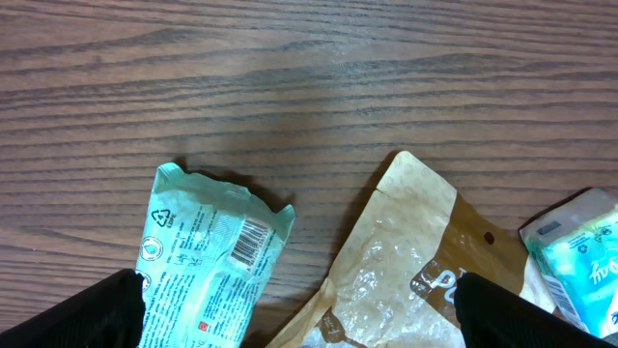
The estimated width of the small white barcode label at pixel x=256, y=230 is 14 millimetres.
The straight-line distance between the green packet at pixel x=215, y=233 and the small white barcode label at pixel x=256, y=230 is 21 millimetres.
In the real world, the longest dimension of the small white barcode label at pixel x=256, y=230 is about 28 millimetres.
